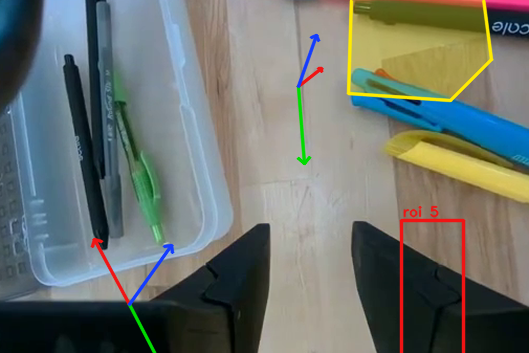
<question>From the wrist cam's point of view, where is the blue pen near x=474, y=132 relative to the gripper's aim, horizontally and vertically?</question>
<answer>Needs 72 mm to the right and 25 mm up to point at the blue pen near x=474, y=132.</answer>
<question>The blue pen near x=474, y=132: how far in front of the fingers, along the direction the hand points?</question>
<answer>Estimated 47 mm.</answer>
